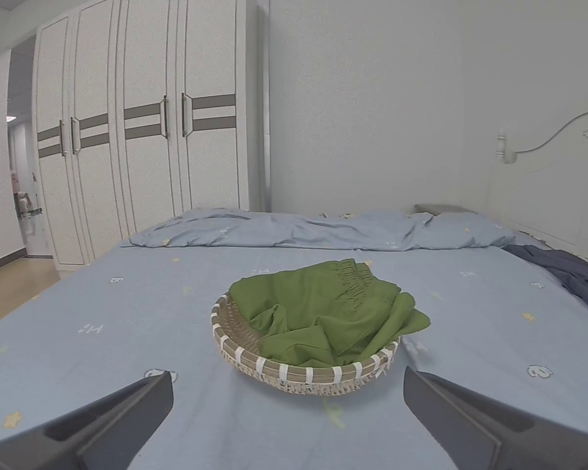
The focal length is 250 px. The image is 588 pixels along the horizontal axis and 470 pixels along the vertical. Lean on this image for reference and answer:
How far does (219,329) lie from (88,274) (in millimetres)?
642

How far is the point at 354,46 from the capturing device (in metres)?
1.620

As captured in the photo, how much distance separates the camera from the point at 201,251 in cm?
85.4

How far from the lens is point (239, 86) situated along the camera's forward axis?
1.236m

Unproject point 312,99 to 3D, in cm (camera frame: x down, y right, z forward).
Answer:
(-97.9, 13.8, 172.3)

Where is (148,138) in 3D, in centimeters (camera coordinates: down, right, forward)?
(-56.3, -82.8, 129.1)

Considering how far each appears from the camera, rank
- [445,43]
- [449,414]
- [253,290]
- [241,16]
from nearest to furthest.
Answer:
[449,414], [253,290], [241,16], [445,43]

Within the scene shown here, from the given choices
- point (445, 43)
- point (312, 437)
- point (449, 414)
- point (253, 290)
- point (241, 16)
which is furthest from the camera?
point (445, 43)

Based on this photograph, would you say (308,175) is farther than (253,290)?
Yes

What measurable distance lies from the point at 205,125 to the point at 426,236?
1207 millimetres

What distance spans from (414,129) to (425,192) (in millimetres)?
496

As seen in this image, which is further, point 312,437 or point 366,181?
point 366,181

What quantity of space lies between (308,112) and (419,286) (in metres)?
1.545

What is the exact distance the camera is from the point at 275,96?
1711 mm

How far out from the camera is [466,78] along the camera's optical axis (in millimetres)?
1603

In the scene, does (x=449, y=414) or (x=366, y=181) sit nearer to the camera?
(x=449, y=414)

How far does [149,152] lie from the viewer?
131.4 cm

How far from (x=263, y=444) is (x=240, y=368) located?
9.1 cm

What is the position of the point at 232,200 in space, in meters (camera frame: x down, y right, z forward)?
(-0.197, -0.342, 1.404)

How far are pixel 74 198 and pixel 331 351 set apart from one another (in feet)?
6.200

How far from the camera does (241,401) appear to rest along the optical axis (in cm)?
28.3

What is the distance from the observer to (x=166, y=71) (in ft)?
3.907

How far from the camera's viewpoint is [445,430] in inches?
2.40
